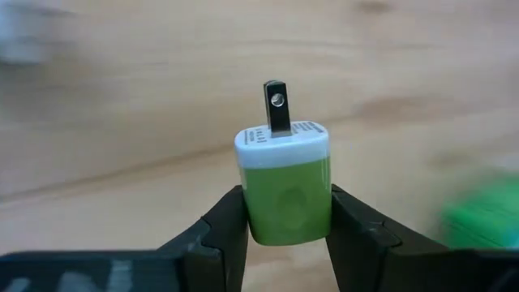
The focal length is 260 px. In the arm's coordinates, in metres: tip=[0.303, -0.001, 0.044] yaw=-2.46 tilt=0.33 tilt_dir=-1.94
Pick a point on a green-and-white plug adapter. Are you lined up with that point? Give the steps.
Green-and-white plug adapter: at (285, 186)
Where the gripper would land: (286, 194)
Gap right in the image ~ -0.011 m
Gap up in the image ~ 0.014 m
Image right, in the arm's axes = (cos(yaw), sin(yaw)) = (cos(-2.46), sin(-2.46)) = (-0.777, -0.630)
Image up, in the arm's axes = (-sin(yaw), cos(yaw)) = (0.630, -0.777)
Move = gap right * image right + gap up * image up = -0.011 * (-0.777, -0.630) + 0.014 * (0.630, -0.777) = (0.017, -0.004) m
New position = tip + move = (0.303, -0.001) + (0.017, -0.004) = (0.320, -0.005) m
Length of the move = sqrt(0.017**2 + (-0.004)**2) = 0.017 m
Lined up (within 0.02 m)? 0.017 < 0.02, so yes
